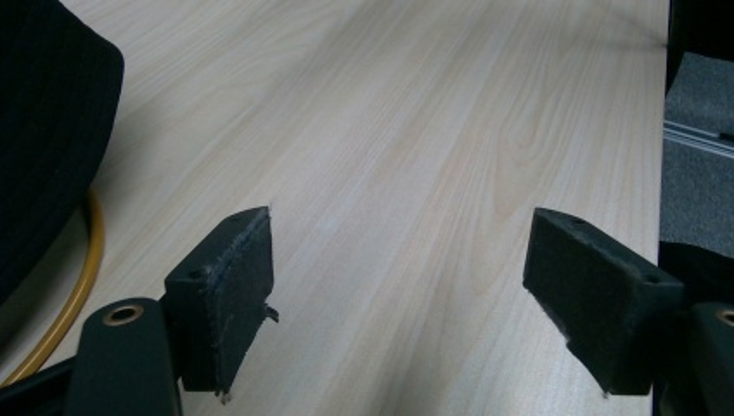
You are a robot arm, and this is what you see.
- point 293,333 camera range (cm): 15.0
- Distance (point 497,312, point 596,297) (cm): 8.5
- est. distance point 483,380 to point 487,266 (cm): 4.9
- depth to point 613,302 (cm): 7.1
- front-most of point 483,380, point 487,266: point 483,380
